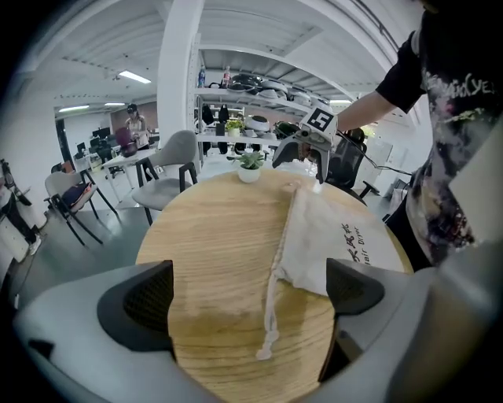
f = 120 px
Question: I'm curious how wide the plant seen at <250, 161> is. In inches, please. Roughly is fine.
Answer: The physical width of the plant seen at <250, 161> comes out to 2 in.

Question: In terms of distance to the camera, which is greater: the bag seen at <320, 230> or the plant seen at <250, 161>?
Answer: Comparing the bag seen at <320, 230> with the plant seen at <250, 161>, the object at greater depth is the plant.

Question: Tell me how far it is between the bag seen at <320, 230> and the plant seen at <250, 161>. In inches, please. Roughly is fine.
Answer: The estimated distance from the plant seen at <250, 161> to the bag seen at <320, 230> is 9 in.

